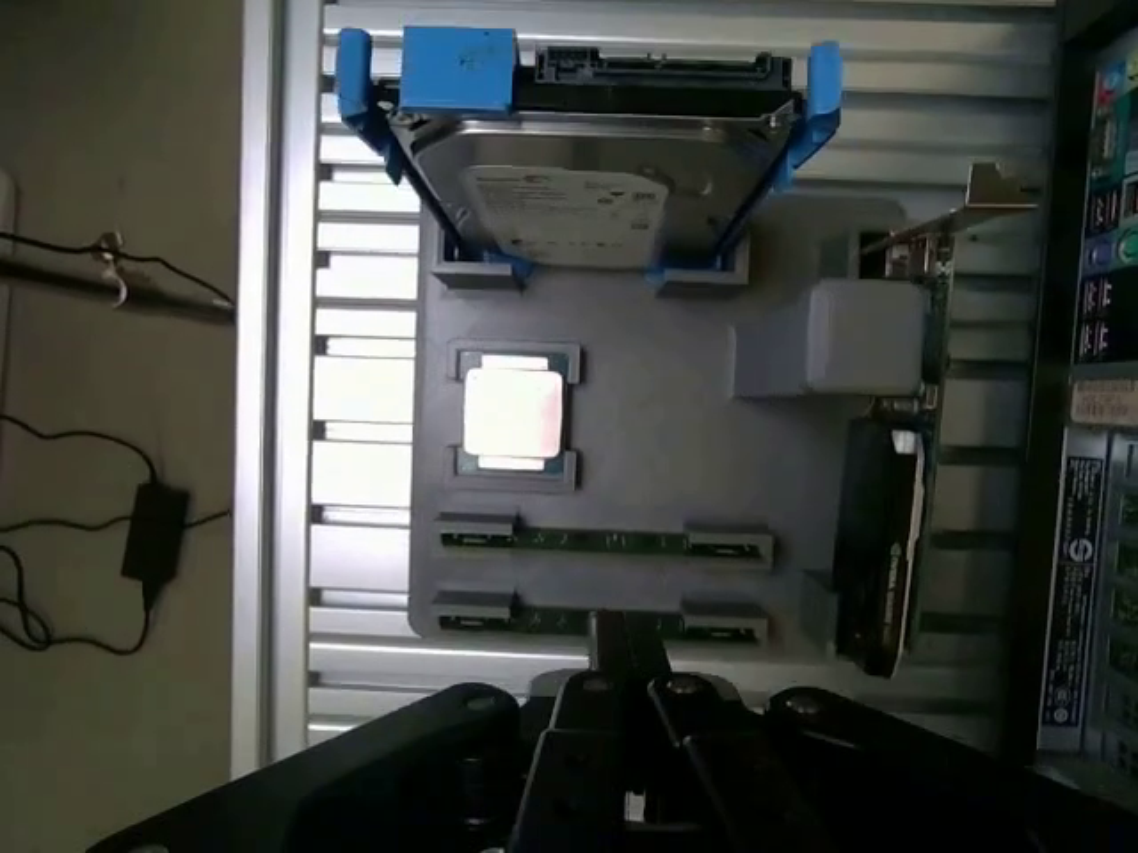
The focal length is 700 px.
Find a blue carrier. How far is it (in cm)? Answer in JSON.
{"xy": [452, 71], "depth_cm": 16.0}
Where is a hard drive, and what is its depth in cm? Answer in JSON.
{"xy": [589, 196], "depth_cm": 21.1}
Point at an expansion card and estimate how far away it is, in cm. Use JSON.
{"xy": [886, 534], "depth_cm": 24.4}
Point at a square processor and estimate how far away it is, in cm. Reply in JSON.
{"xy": [518, 413], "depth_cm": 30.2}
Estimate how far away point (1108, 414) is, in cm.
27.3
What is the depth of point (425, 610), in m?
0.324
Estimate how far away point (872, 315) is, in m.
0.174
